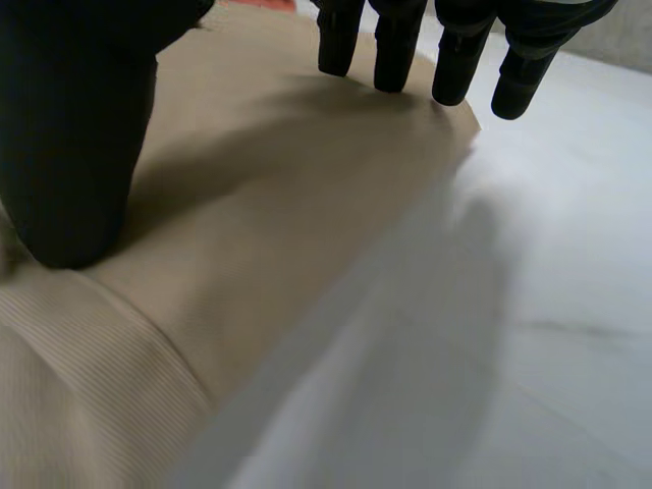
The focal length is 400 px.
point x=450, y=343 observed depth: 132 millimetres.
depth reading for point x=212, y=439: 103 millimetres.
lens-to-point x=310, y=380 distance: 119 millimetres.
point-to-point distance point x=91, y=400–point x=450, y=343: 104 millimetres.
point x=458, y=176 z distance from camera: 217 millimetres.
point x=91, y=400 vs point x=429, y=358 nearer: Point x=91, y=400.
